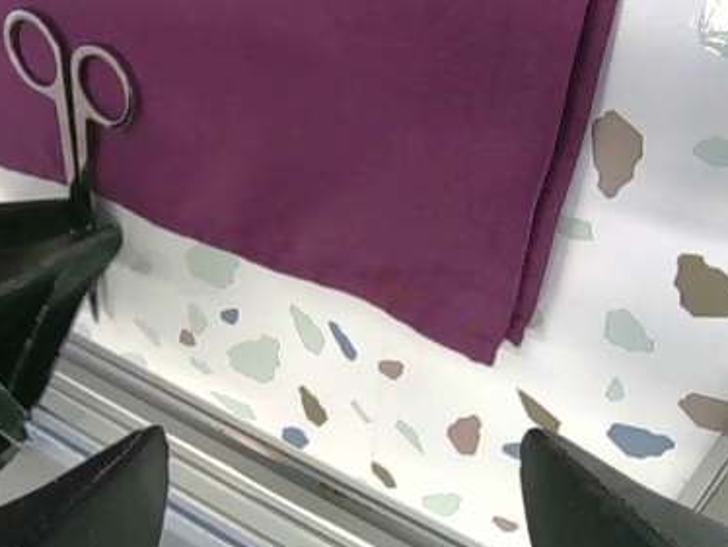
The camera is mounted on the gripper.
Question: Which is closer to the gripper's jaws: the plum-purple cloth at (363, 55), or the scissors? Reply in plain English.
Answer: Of the scissors and the plum-purple cloth, the fingertips are closer to the plum-purple cloth.

